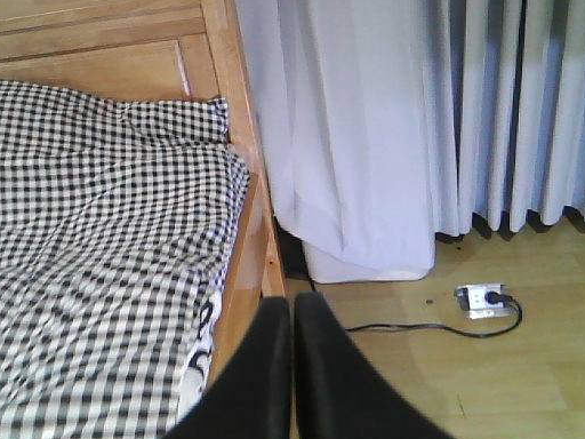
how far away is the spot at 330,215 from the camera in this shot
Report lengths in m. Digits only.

1.4

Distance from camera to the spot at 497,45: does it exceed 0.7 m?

yes

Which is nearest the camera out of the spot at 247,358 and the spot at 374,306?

spot at 247,358

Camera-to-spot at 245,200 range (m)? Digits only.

1.2

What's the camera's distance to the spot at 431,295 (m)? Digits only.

1.5

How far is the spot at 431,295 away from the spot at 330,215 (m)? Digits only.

0.4

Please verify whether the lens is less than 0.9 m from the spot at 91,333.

yes

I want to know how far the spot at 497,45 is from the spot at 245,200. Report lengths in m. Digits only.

0.7

